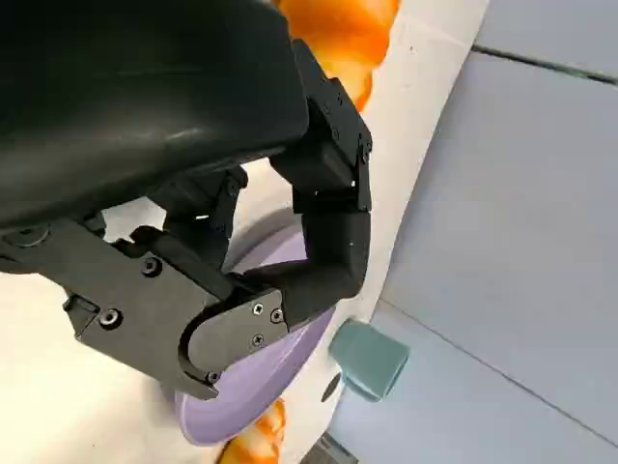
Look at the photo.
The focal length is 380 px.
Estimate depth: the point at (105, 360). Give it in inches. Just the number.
7.8
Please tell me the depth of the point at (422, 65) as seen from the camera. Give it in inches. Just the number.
14.4
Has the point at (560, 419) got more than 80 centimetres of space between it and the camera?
no
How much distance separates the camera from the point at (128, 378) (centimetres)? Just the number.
22.1
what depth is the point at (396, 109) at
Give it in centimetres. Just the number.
36.2
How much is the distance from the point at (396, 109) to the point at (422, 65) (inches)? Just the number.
2.0
